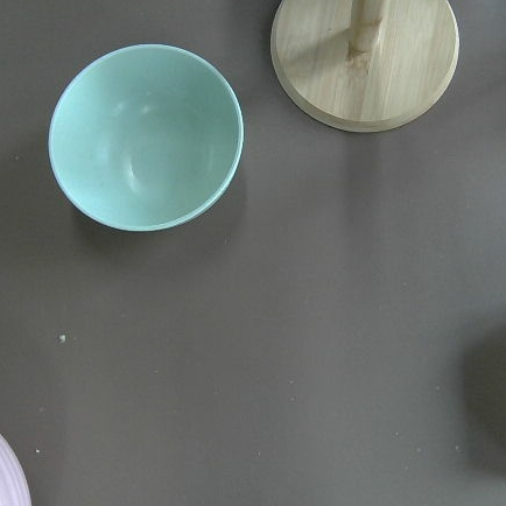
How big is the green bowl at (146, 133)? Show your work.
Real size ≈ 13.4 cm
Edge pixels: (49, 137), (243, 137)
Size in pixels = 243 − 49 = 194 px
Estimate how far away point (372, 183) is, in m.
0.420
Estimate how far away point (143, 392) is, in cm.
39.6
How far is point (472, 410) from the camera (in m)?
0.388
